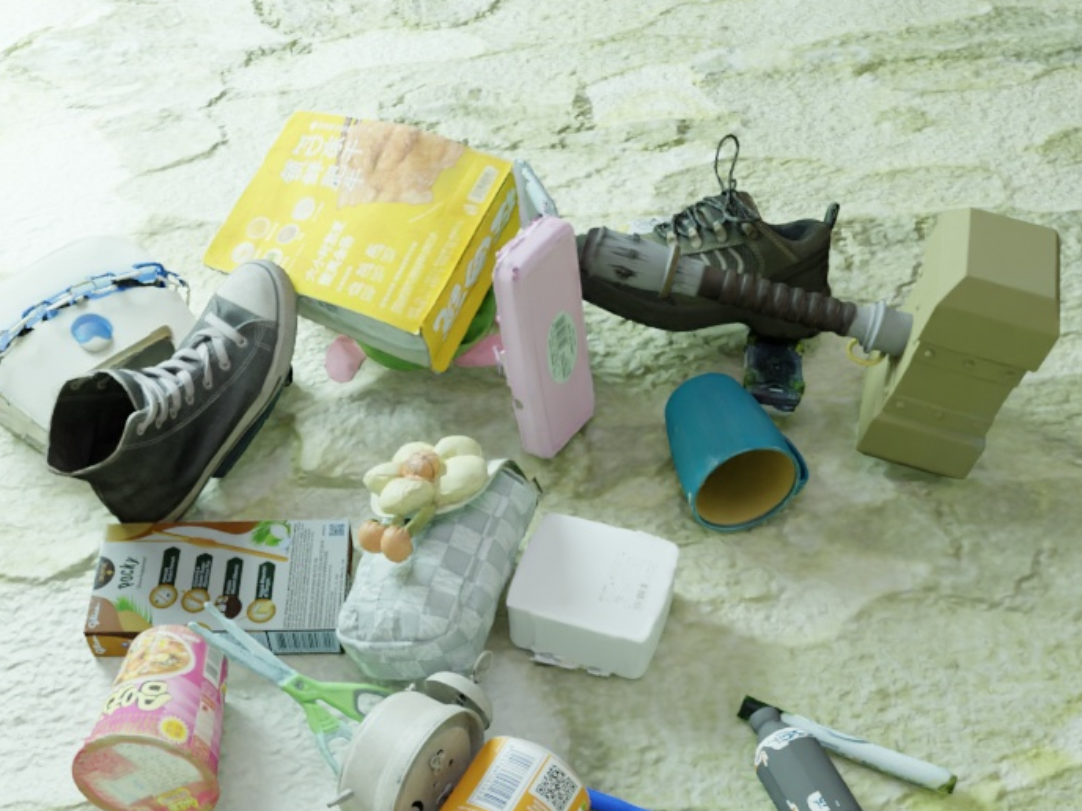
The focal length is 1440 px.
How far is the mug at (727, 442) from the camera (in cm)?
109.9
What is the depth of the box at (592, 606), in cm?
103.5
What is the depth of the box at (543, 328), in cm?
110.3
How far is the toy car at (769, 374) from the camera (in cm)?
116.8
